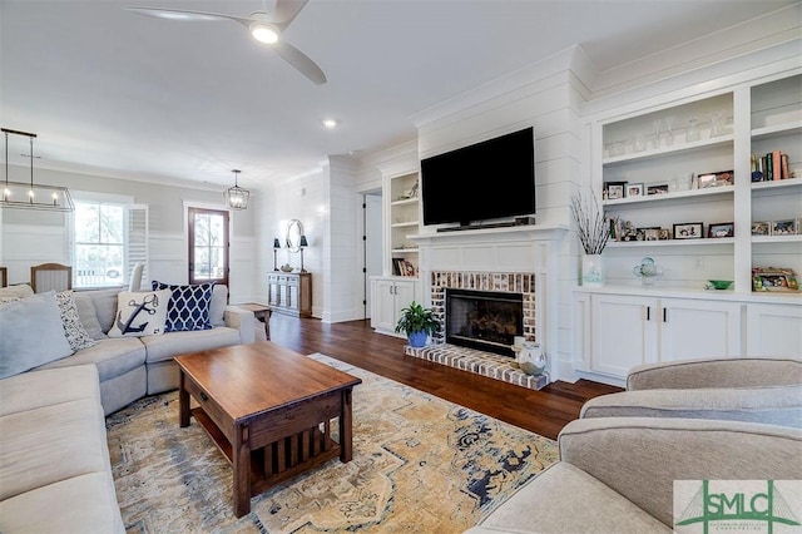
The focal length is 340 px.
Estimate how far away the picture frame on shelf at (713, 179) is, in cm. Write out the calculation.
Endpoints: (696, 181), (734, 177)
Real span ≈ 30.4 cm
Apparent span = √((734 - 696)² + (181 - 177)²) = 38 px
Depth = focal length · real span / apparent span = 340 · 30.4 / 38 = 272.0 cm
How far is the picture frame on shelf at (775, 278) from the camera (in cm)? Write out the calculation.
Endpoints: (751, 279), (797, 279)
Real span ≈ 34.8 cm
Apparent span = 797 - 751 = 46 px
Depth = focal length · real span / apparent span = 340 · 34.8 / 46 = 257.2 cm
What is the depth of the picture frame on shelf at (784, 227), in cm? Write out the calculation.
Endpoints: (769, 228), (798, 226)
Real span ≈ 20.6 cm
Apparent span = √((798 - 769)² + (228 - 226)²) = 29 px
Depth = focal length · real span / apparent span = 340 · 20.6 / 29 = 241.5 cm
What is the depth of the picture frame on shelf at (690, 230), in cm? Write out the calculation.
Endpoints: (672, 231), (703, 230)
Real span ≈ 26.4 cm
Apparent span = √((703 - 672)² + (231 - 230)²) = 31 px
Depth = focal length · real span / apparent span = 340 · 26.4 / 31 = 289.5 cm
